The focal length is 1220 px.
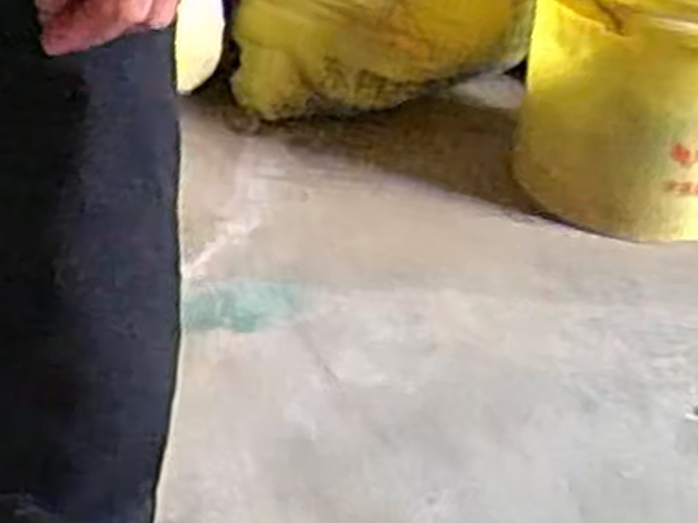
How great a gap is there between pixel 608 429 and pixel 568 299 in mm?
223

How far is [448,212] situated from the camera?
4.164ft

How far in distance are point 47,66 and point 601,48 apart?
0.807 m

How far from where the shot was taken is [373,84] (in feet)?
4.501

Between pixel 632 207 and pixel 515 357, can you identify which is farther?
pixel 632 207

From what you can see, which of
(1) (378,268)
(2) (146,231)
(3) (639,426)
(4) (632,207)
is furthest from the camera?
(4) (632,207)

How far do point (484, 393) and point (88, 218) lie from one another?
0.538 metres

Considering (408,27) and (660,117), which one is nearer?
(660,117)

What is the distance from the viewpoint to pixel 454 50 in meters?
1.404

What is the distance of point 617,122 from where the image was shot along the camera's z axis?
3.992 feet

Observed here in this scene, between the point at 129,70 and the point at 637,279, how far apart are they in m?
0.817

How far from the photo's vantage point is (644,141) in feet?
3.974

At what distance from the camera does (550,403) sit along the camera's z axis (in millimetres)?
1027

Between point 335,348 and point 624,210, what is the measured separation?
38.9 cm

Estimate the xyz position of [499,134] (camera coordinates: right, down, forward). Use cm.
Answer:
(16.6, -14.1, 135.5)

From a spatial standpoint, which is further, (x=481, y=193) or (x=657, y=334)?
(x=481, y=193)

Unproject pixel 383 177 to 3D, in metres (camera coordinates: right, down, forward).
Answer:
(0.037, -0.089, 1.288)

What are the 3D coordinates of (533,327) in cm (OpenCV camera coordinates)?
(16.8, 6.0, 113.1)

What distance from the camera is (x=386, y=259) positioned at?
3.820 feet

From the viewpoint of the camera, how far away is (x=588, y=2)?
1.131m

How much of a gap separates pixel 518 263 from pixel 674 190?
168 mm

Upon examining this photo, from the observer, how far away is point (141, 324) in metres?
0.615

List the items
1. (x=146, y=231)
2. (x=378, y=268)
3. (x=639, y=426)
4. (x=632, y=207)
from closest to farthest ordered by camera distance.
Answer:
(x=146, y=231), (x=639, y=426), (x=378, y=268), (x=632, y=207)
